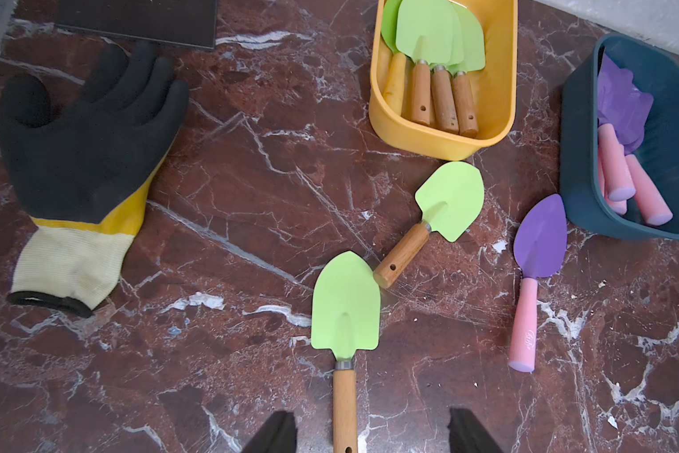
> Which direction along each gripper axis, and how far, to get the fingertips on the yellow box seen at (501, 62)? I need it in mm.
Right by 157 mm, up by 121 mm and forward by 356 mm.
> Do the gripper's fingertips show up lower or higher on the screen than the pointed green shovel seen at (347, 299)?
Lower.
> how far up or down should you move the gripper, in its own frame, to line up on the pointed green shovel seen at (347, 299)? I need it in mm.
Down by 93 mm.
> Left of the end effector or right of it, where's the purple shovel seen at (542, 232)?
Right.
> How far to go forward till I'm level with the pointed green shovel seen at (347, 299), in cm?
20.1 cm.
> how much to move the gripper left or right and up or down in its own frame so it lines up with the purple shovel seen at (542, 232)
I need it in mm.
Right by 220 mm and down by 59 mm.
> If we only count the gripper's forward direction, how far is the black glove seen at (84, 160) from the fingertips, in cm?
20.2 cm.
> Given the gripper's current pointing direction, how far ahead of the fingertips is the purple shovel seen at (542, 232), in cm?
29.0 cm.
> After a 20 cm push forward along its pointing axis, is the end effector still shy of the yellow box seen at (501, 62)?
Yes.
